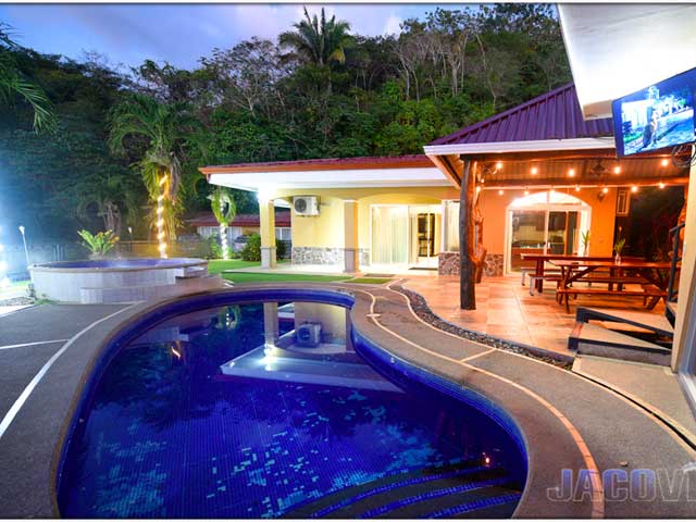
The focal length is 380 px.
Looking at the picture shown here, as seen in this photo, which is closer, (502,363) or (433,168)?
(502,363)

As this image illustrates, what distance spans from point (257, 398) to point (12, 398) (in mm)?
2561

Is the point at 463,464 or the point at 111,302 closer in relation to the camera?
the point at 463,464

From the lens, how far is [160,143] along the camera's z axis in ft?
41.9

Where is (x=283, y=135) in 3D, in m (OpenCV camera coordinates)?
(-3.88, -7.56, 22.81)

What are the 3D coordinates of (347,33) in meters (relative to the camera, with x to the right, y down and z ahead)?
(-0.02, -15.98, 26.46)

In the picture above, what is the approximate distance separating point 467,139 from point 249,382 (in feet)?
17.6

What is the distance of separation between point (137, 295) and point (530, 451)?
9.42m

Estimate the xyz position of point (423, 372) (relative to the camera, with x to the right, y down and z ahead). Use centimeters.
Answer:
(98, 145, 487)

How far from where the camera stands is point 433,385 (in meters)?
4.71

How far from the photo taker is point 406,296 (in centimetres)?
924

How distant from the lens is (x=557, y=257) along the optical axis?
9.08m

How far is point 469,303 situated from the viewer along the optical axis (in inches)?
292

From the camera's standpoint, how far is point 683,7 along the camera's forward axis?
9.13 feet

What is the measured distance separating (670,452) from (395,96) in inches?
943

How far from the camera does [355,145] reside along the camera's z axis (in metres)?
22.6

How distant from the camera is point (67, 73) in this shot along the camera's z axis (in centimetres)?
2562

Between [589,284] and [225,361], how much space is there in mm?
9646

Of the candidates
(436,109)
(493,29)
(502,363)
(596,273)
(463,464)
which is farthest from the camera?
(493,29)

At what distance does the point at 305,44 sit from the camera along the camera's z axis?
26149 millimetres

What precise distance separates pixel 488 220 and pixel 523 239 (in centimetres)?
127

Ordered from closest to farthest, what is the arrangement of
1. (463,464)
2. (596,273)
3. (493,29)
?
(463,464) → (596,273) → (493,29)

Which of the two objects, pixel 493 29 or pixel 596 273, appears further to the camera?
pixel 493 29
